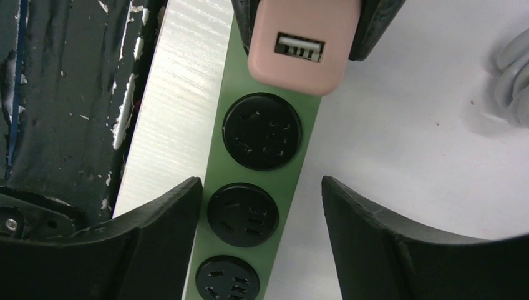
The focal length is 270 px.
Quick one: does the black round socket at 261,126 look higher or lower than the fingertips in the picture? higher
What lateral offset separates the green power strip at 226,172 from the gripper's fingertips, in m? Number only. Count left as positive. +0.016
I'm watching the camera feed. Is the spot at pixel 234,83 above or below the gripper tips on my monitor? above
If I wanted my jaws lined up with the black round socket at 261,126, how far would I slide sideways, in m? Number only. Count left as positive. -0.001
